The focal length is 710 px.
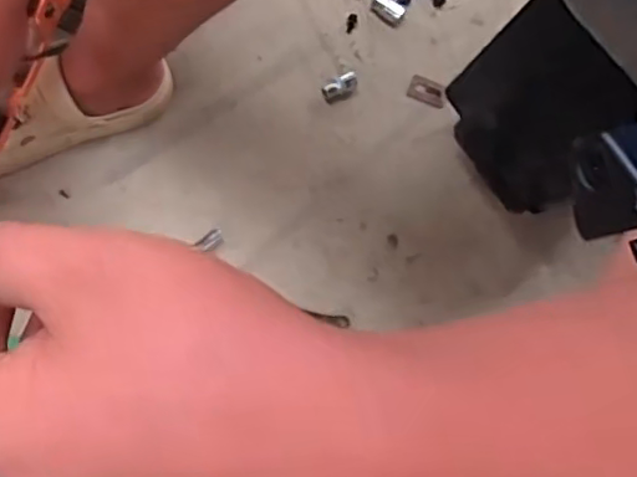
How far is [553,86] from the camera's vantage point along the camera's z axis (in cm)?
69.9

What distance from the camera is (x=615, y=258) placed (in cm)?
85.0

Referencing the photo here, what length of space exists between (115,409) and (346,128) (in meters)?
0.69

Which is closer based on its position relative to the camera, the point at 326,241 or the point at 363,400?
the point at 363,400

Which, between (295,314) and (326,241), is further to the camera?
(326,241)

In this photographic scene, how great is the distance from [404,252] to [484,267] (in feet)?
0.26

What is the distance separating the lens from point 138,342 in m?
0.16

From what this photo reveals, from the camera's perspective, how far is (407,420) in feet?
0.54

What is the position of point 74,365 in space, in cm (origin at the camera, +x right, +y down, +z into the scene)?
(-5.8, 3.1, 16.4)

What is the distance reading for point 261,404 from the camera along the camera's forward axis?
15.9 cm

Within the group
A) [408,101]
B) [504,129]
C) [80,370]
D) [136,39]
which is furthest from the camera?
[408,101]

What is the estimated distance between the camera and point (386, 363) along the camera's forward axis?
0.562ft

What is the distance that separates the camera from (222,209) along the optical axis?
0.78m

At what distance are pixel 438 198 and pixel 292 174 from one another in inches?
6.23

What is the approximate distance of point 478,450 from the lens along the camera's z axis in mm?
165

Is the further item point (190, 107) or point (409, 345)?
point (190, 107)

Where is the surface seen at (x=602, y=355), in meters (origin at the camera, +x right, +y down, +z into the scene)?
(0.061, 0.026, 0.180)

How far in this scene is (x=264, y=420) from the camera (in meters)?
0.16

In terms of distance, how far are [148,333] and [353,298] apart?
0.62 metres

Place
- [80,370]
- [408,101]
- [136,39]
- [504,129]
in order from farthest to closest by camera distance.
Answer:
[408,101] > [504,129] > [136,39] > [80,370]

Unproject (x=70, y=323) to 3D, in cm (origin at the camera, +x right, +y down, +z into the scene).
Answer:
(-6.0, 2.1, 16.8)

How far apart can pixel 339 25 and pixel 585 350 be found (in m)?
0.73

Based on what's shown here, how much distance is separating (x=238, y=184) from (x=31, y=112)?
240 mm
